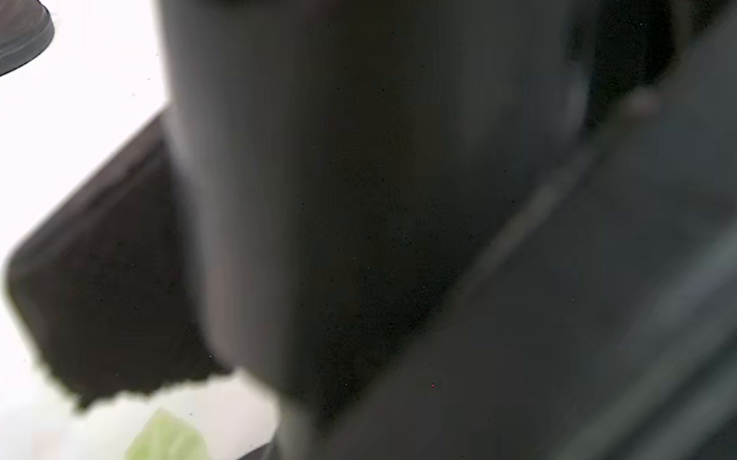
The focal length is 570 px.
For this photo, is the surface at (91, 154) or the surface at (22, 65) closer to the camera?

That's the surface at (91, 154).

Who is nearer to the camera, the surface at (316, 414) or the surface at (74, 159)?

That would be the surface at (316, 414).

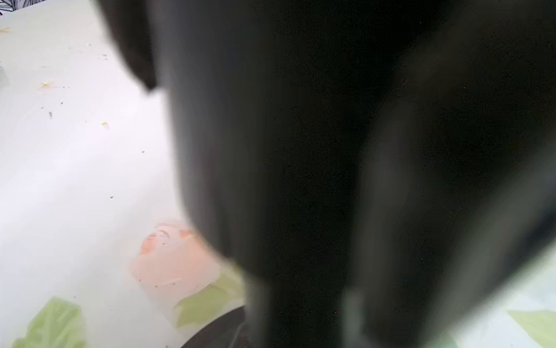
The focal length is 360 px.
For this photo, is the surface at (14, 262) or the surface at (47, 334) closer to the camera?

That's the surface at (47, 334).

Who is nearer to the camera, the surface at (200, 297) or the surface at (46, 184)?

That would be the surface at (200, 297).

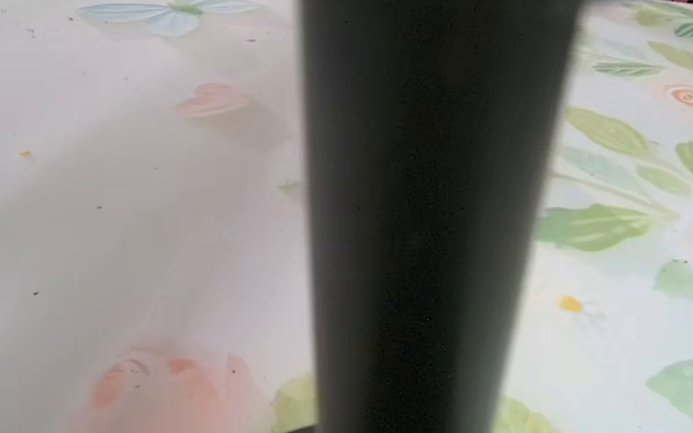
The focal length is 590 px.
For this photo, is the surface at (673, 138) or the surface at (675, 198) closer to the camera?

That's the surface at (675, 198).

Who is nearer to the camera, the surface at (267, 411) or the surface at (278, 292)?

That would be the surface at (267, 411).

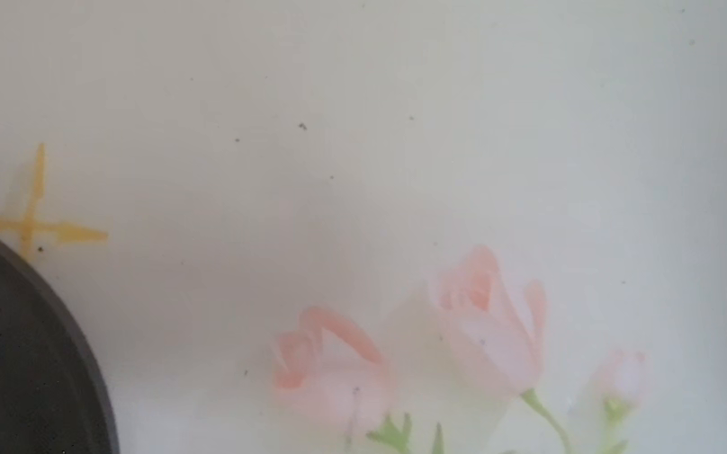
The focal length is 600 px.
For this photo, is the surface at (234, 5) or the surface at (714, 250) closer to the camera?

That's the surface at (234, 5).

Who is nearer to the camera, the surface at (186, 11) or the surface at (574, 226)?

That would be the surface at (186, 11).

